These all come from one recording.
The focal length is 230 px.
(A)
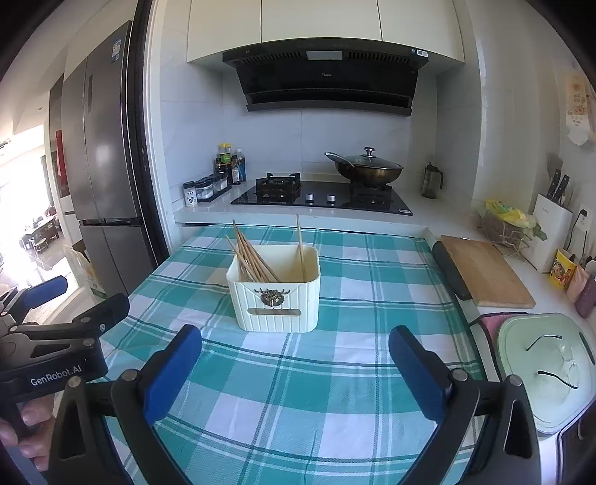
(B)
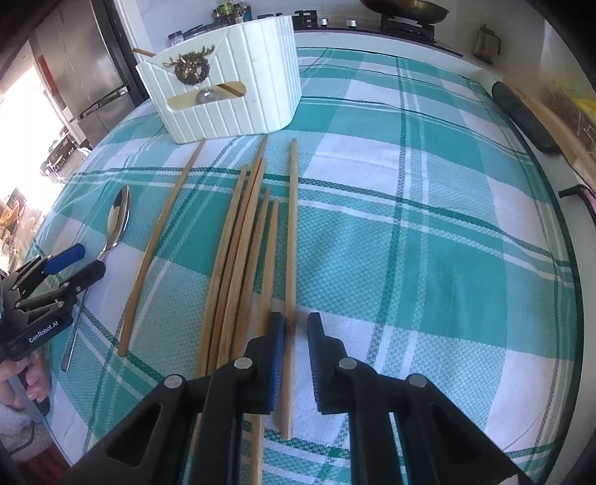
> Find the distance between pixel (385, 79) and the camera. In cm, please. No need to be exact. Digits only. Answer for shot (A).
78
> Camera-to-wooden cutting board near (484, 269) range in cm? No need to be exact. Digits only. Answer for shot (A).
44
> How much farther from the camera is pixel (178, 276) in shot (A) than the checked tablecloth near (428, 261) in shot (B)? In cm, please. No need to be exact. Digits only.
46
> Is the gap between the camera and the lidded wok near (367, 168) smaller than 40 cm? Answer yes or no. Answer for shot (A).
no
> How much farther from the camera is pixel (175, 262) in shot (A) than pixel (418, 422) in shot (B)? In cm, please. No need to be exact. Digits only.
62
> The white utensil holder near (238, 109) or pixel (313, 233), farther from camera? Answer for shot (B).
white utensil holder near (238, 109)
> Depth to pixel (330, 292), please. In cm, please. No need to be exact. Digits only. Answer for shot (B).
13
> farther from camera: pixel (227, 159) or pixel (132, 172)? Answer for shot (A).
pixel (227, 159)
